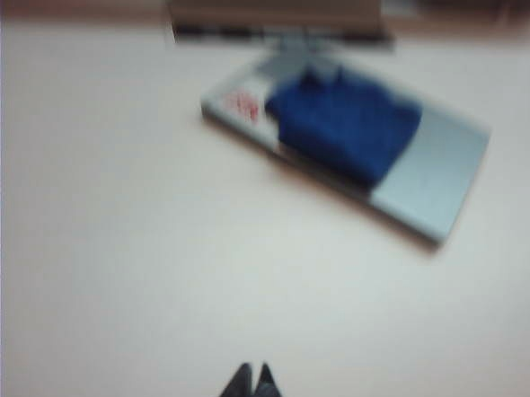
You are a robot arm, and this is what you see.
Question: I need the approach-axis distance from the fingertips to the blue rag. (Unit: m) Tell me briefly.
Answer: 0.421 m.

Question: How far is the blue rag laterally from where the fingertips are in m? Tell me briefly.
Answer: 0.065 m to the right to line up with the blue rag.

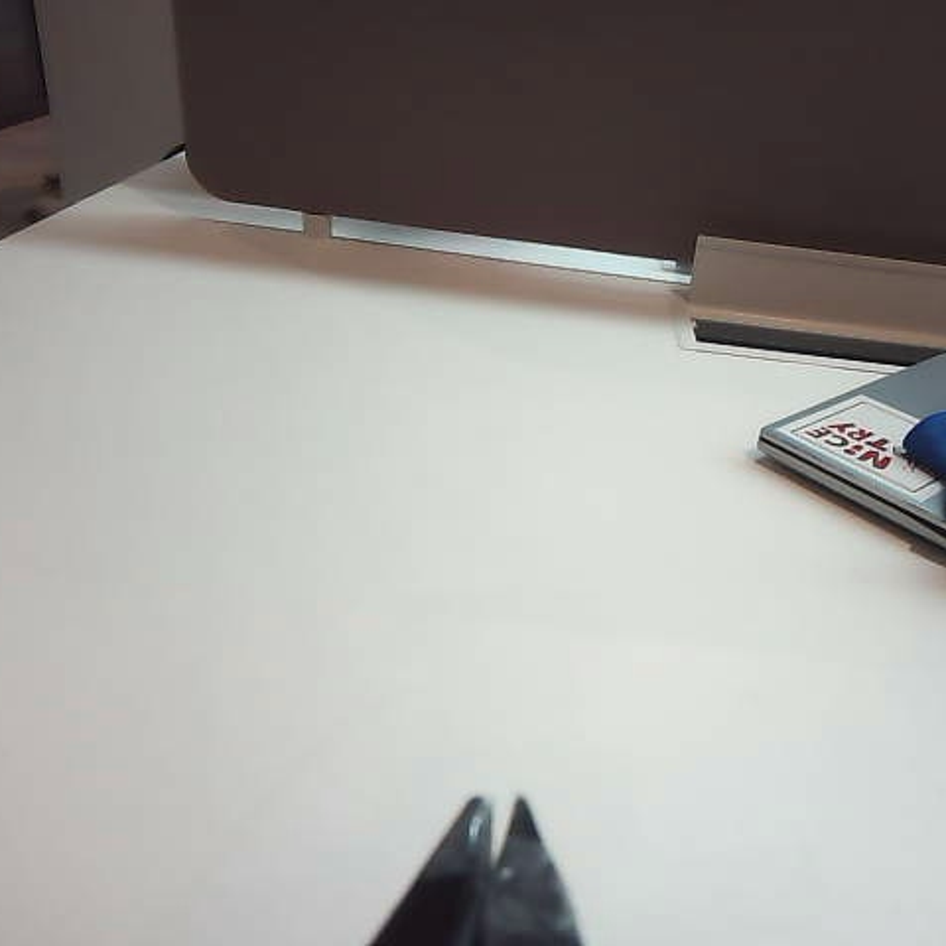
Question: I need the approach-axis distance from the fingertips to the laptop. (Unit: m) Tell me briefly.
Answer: 0.378 m.

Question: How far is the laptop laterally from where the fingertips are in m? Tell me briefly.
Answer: 0.147 m to the right to line up with the laptop.

